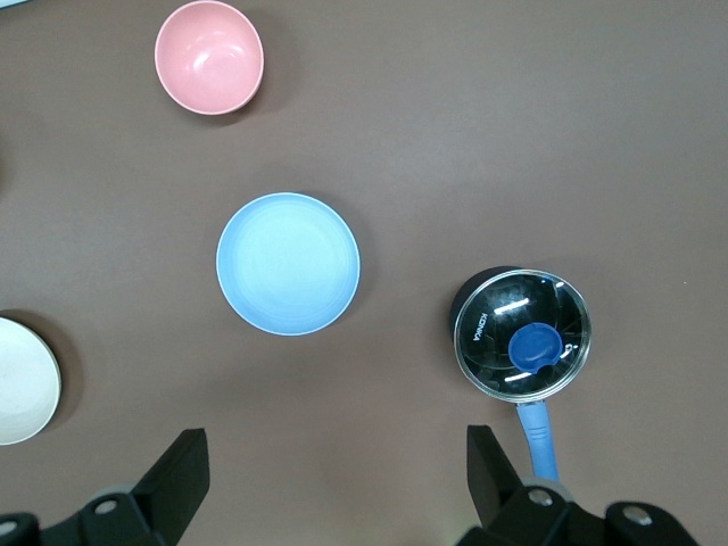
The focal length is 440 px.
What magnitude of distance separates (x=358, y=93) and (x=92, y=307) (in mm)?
496

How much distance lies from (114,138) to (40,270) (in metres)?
0.226

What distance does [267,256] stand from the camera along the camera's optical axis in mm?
630

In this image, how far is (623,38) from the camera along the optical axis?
57.0 centimetres

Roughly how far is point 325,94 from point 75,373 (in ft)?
1.828

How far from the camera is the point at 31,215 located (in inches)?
24.85

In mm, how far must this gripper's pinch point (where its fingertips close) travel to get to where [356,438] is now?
530

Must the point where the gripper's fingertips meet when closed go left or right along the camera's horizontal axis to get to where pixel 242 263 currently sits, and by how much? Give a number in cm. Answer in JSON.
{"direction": "left", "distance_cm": 16.6}

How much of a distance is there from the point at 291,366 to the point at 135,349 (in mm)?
236

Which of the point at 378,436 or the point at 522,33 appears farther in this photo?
the point at 378,436

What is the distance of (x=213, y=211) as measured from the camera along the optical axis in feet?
2.048

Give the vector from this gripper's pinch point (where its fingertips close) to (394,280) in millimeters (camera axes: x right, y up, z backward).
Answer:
(50, 52, -466)

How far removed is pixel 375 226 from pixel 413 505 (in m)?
0.428

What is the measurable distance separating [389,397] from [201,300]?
31.0cm

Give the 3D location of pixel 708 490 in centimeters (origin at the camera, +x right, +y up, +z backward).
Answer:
(51.5, -32.6, -66.0)

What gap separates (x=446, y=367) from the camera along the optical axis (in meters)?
0.644

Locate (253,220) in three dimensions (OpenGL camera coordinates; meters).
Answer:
(-0.159, 0.076, -0.613)

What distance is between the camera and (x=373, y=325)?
640 millimetres

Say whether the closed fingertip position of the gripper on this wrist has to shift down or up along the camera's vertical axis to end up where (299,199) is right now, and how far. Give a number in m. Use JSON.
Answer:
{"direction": "up", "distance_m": 0.164}

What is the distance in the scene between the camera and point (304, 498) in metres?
0.673

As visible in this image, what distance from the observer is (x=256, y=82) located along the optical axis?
22.37 inches

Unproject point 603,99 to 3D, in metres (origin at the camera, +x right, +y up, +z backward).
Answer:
(0.316, 0.234, -0.583)

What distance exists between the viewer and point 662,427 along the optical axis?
2.125 feet

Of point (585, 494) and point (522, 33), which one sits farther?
point (585, 494)
